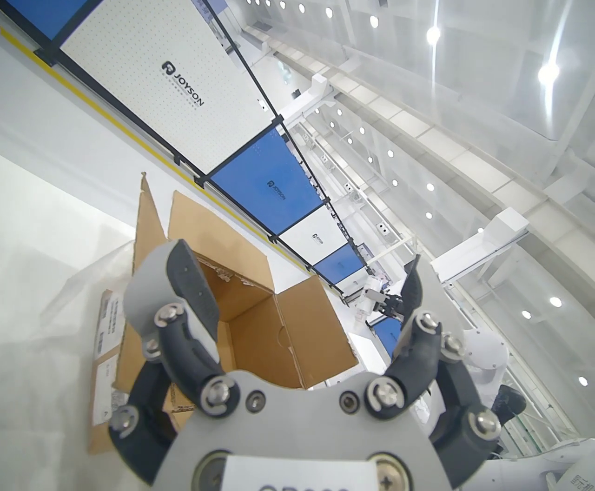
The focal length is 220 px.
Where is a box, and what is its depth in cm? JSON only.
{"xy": [106, 398], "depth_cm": 24.9}
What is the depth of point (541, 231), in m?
5.940
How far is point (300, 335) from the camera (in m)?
0.497
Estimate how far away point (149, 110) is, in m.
1.845
